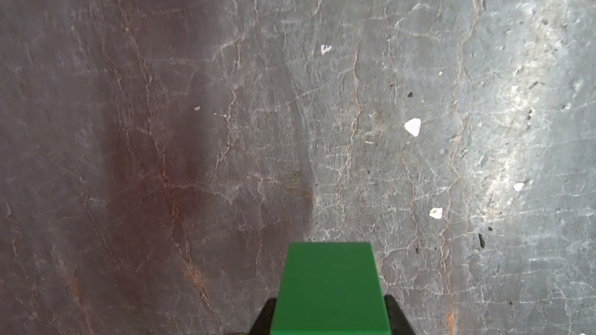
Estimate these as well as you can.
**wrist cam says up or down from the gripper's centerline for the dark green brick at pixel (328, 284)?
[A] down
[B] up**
B

